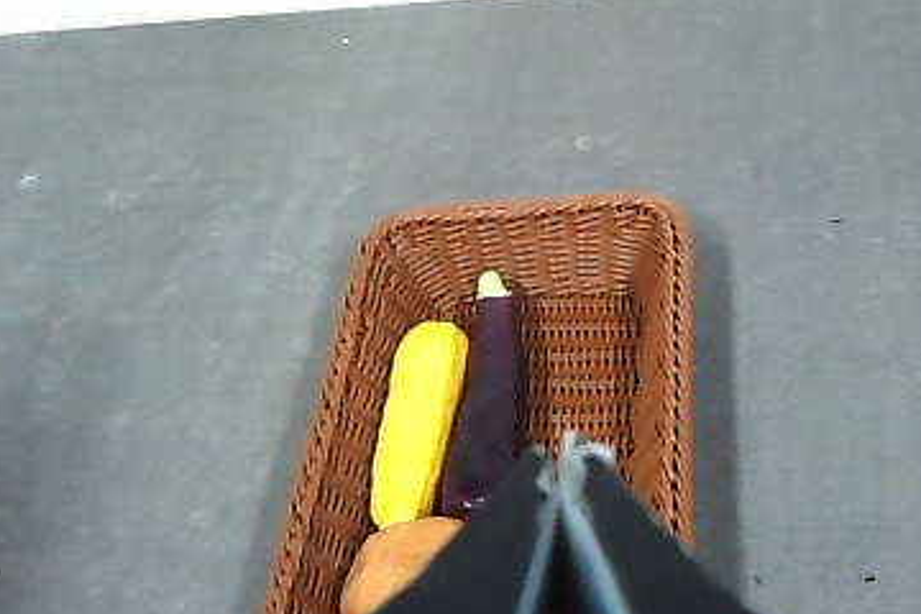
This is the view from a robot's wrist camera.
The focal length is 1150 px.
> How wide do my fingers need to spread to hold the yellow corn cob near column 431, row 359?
3.6 cm, roughly.
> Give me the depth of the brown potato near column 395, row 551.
51.9 cm or so.
